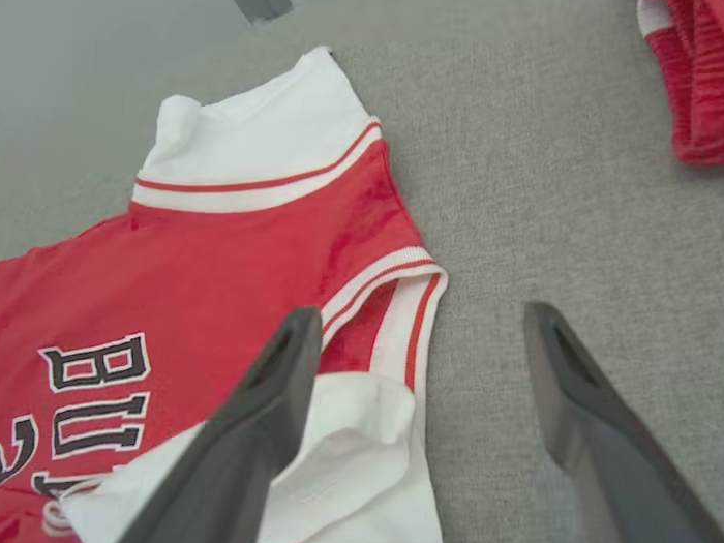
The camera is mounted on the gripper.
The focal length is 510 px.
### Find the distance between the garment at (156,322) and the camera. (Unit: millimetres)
259 millimetres

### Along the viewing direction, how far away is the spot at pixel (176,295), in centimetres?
26.2 centimetres

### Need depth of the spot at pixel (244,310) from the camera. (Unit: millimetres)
239 millimetres

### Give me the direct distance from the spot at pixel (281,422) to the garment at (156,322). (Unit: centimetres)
19.6 centimetres

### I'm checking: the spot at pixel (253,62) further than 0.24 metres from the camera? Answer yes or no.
yes

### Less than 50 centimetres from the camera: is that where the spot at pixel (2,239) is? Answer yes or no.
yes

